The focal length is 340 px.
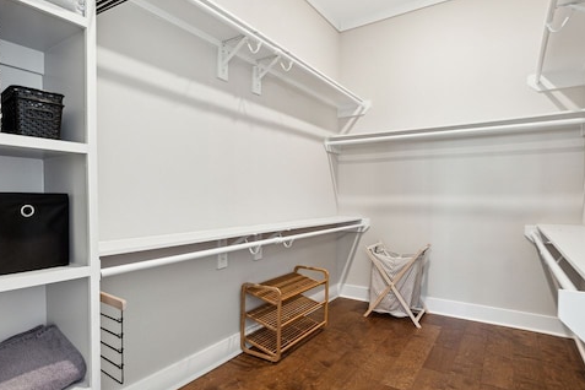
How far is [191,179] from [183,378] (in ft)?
3.38

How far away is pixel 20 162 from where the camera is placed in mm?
1093

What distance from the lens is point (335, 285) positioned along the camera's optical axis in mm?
3171

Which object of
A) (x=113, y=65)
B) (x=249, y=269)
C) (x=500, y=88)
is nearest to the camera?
(x=113, y=65)

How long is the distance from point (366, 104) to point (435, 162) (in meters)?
0.82

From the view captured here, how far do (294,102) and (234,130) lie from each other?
78cm

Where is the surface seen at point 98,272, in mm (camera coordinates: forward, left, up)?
(1014, 609, -245)

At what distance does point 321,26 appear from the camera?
3.02m

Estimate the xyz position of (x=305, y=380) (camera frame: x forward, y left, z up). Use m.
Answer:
(1.73, -0.07, -0.98)

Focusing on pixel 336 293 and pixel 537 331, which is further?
pixel 336 293

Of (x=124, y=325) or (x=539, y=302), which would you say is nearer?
(x=124, y=325)

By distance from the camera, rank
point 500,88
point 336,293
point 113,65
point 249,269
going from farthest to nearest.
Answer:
point 336,293 → point 500,88 → point 249,269 → point 113,65

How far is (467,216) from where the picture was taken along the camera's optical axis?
2.71 metres

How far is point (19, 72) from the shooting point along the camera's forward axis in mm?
1088

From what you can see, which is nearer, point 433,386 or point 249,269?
point 433,386

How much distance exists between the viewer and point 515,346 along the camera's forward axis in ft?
7.27

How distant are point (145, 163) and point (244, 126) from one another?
2.49 feet

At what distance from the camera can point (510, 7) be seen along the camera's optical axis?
2621 mm

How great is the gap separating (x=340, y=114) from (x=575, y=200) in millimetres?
1907

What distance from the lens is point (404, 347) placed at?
2160mm

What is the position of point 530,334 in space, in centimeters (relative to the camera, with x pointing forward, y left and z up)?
(241, -168, -99)

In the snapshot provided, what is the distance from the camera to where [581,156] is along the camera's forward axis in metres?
2.39

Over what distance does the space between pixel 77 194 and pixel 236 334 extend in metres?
1.35
